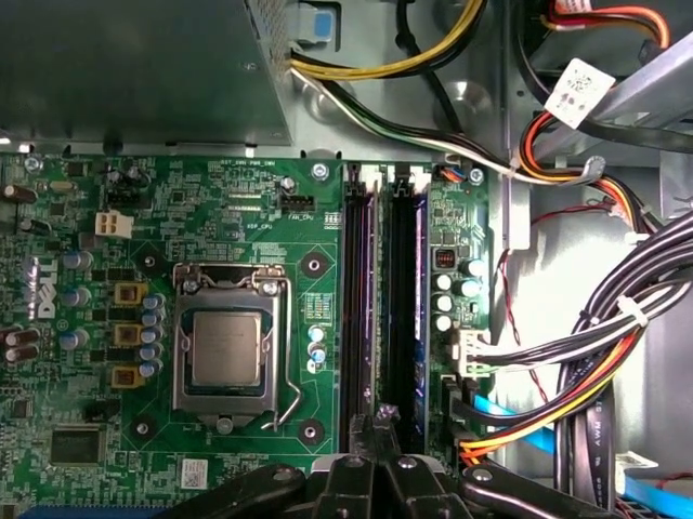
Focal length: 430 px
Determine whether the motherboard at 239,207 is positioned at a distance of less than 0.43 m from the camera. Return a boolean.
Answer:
True
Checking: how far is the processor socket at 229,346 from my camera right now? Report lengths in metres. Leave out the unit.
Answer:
0.189
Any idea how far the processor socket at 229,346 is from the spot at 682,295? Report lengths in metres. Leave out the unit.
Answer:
0.173
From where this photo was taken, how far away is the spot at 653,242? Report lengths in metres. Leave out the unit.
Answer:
0.146
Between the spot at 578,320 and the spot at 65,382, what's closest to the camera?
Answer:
spot at 578,320
